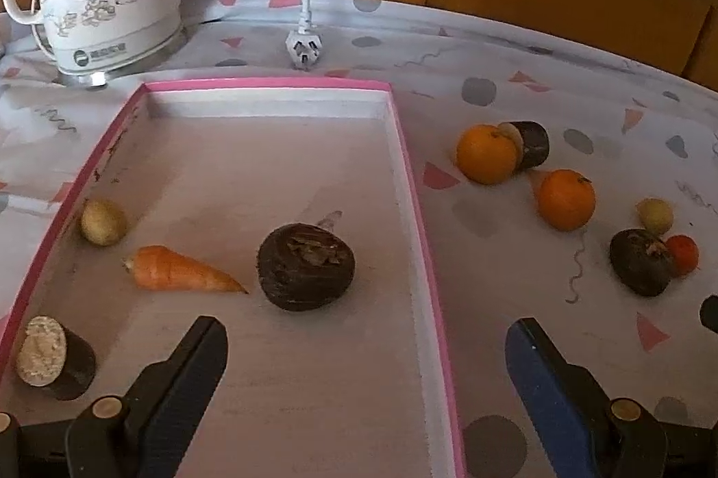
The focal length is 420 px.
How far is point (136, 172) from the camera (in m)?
0.245
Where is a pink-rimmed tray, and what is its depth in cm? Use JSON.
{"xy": [380, 207], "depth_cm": 24.1}
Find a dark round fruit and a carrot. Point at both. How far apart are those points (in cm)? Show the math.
Dark round fruit: pixel (305, 266), depth ≈ 18.0 cm
Carrot: pixel (184, 271), depth ≈ 18.2 cm
Difference in the image plane ≈ 5.8 cm
Depth difference = 18.2 - 18.0 = 0.2 cm
Distance = √(difference in the image plane² + depth difference²) = √(5.8² + 0.2²) = 5.8 cm
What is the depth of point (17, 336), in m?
0.134
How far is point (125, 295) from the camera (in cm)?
18.2
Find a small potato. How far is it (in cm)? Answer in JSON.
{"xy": [102, 220], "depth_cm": 19.0}
